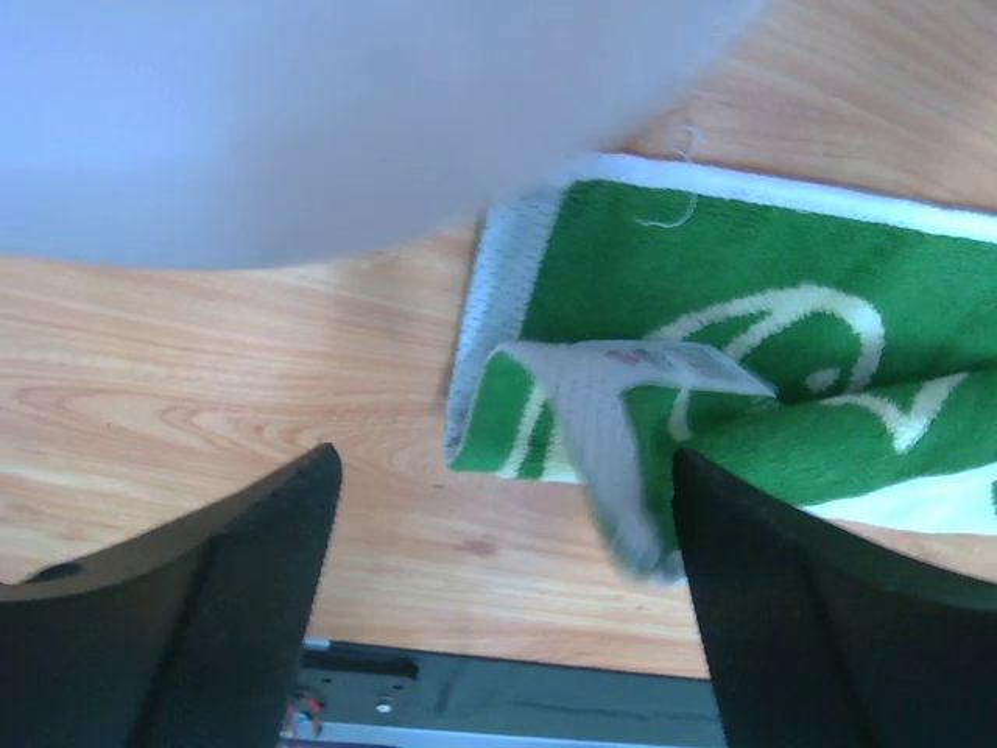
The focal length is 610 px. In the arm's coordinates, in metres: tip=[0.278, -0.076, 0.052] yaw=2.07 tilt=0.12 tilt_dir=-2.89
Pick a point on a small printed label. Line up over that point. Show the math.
Small printed label: at (676, 365)
Where the gripper would land: (502, 379)
Offset right in the image ≈ 0.047 m
Offset up in the image ≈ 0.009 m
Image right, in the arm's axes = (cos(yaw), sin(yaw)) = (cos(2.07), sin(2.07)) = (-0.479, 0.878)
Image up, in the arm's axes = (-sin(yaw), cos(yaw)) = (-0.878, -0.479)
Move = offset right × image right + offset up × image up = 0.047 × (-0.479, 0.878) + 0.009 × (-0.878, -0.479) = (-0.030, 0.037) m
New position = tip + move = (0.278, -0.076) + (-0.030, 0.037) = (0.248, -0.039) m
Distance to move = √((-0.030)² + 0.037²) = 0.048 m
Lined up to begin with (within 0.02 m)? 0.048 ≥ 0.02, so no
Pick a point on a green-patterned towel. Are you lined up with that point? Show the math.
Green-patterned towel: at (852, 299)
Where the gripper would land: (502, 379)
Offset right in the image ≈ 0.096 m
Offset up in the image ≈ 0.020 m
Image right, in the arm's axes = (cos(yaw), sin(yaw)) = (cos(2.07), sin(2.07)) = (-0.479, 0.878)
Image up, in the arm's axes = (-sin(yaw), cos(yaw)) = (-0.878, -0.479)
Move = offset right × image right + offset up × image up = 0.096 × (-0.479, 0.878) + 0.020 × (-0.878, -0.479) = (-0.064, 0.075) m
New position = tip + move = (0.278, -0.076) + (-0.064, 0.075) = (0.214, -0.001) m
Distance to move = √((-0.064)² + 0.075²) = 0.099 m
Lined up (within 0.02 m)? 0.099 ≥ 0.02, so no
